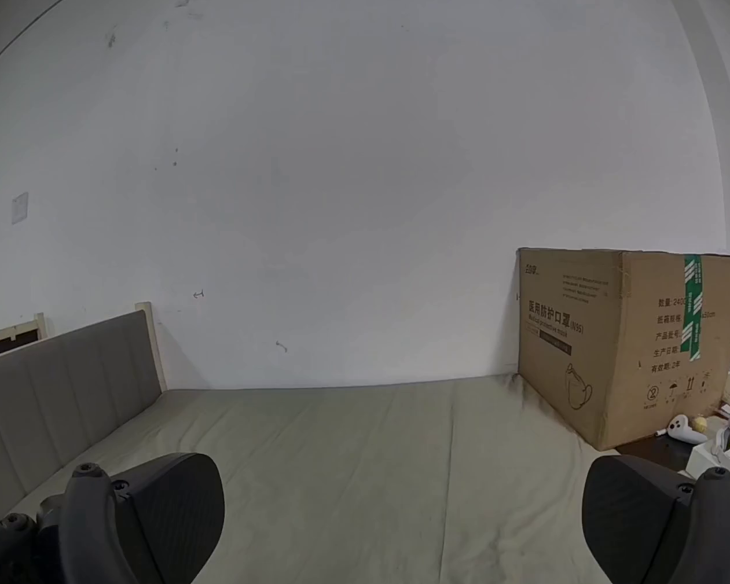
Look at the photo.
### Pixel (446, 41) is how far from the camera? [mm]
I'd estimate 1058 millimetres.

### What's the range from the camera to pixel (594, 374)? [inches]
It's roughly 26.1 inches from the lens.

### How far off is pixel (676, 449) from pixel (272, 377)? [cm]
About 135.4 centimetres, straight-line.

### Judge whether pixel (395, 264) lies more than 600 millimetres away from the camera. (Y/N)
Y

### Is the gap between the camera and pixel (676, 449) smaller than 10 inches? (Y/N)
N

